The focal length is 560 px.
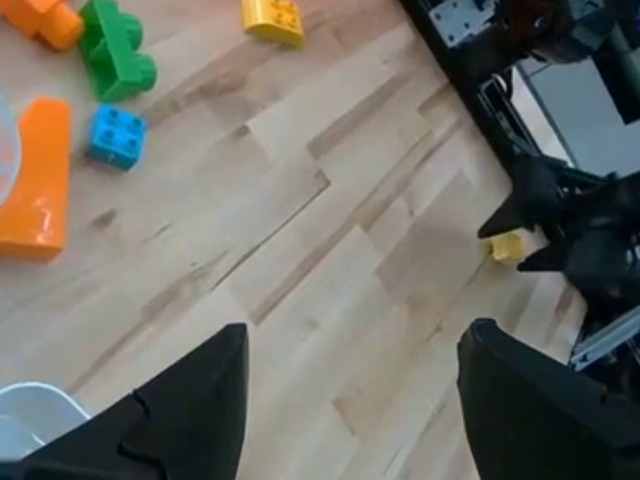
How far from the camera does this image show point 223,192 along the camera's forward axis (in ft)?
1.42

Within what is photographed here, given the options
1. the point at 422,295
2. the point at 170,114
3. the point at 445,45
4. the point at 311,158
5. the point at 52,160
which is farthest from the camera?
the point at 445,45

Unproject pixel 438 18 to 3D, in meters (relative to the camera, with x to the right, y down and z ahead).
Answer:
(0.143, -0.269, 0.680)

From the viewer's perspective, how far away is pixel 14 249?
1.001ft

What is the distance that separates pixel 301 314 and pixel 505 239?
30.7 cm

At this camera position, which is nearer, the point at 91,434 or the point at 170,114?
the point at 91,434

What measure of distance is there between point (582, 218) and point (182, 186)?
394 mm

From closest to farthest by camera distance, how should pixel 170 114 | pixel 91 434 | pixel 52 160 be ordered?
pixel 91 434 → pixel 52 160 → pixel 170 114

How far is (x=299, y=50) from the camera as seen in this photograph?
0.53 metres

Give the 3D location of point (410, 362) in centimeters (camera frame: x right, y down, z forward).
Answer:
(8.3, 11.2, 51.1)

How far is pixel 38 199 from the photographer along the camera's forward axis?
310mm

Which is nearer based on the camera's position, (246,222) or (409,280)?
(246,222)

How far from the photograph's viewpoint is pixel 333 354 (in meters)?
0.46

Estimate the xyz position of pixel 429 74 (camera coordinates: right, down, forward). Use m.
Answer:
(0.131, -0.198, 0.670)

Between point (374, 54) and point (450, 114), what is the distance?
4.99 inches

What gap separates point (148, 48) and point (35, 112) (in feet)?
0.42

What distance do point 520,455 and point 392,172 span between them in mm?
505

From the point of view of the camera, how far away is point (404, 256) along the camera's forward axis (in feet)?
1.80

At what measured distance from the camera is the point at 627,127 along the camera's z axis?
1.06 m

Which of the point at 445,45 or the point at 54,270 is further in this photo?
the point at 445,45

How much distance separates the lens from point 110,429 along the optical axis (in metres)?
0.06

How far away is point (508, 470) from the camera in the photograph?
84 mm

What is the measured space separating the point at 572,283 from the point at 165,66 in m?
0.59
